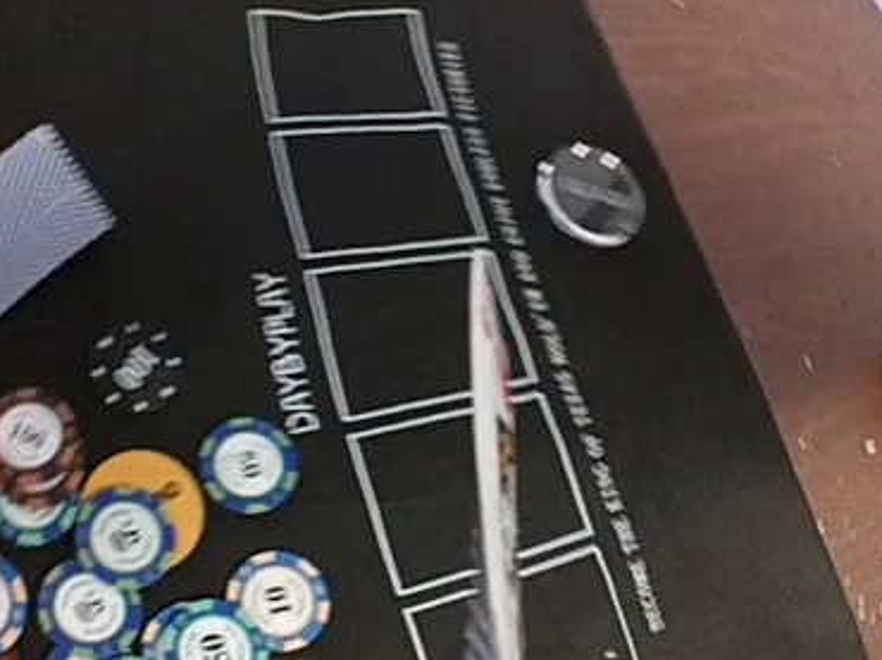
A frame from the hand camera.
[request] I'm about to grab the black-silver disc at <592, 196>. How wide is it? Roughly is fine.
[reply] approx. 65mm
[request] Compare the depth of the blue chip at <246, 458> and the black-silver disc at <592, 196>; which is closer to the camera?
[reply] the blue chip
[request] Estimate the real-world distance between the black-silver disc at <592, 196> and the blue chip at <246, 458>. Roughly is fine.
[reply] approx. 234mm
